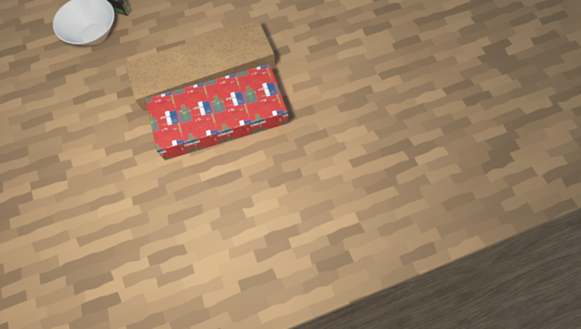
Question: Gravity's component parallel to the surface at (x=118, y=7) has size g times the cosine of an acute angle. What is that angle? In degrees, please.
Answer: about 0°

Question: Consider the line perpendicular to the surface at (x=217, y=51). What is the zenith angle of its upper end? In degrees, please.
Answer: about 0°

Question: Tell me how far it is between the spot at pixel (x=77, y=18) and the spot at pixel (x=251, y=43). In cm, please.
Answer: about 32.1cm

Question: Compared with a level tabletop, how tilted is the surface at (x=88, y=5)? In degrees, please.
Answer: about 54°

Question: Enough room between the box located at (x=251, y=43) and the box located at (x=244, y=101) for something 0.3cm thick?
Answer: yes

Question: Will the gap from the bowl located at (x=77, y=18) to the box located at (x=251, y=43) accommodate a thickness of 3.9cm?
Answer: yes

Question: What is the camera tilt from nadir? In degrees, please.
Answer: about 21°

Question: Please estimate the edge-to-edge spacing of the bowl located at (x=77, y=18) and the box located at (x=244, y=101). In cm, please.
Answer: about 14.7cm

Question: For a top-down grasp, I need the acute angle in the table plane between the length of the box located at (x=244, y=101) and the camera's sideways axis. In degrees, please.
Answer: about 18°

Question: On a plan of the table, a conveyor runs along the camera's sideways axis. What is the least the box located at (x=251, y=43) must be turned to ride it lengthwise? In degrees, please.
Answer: about 22°

